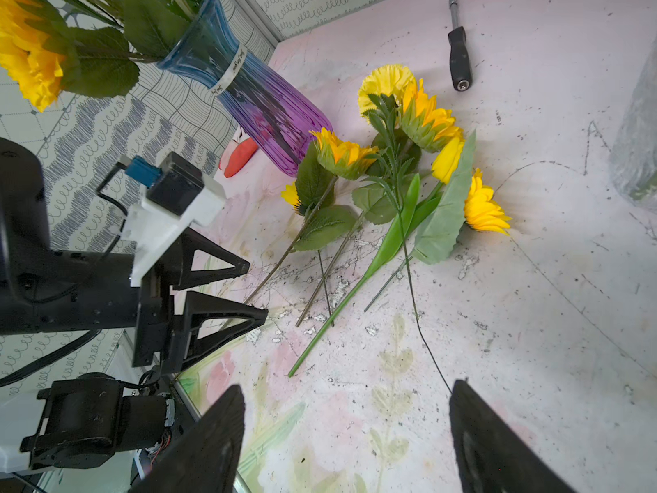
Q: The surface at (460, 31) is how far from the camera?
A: Approximately 32.7cm
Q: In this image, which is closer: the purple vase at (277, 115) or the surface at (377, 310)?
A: The surface at (377, 310)
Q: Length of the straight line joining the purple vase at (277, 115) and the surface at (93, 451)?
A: Approximately 43.7cm
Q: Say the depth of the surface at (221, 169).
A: Approximately 62.9cm
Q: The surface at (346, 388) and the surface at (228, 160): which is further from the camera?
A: The surface at (228, 160)
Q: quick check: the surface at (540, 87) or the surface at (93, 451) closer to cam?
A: The surface at (540, 87)
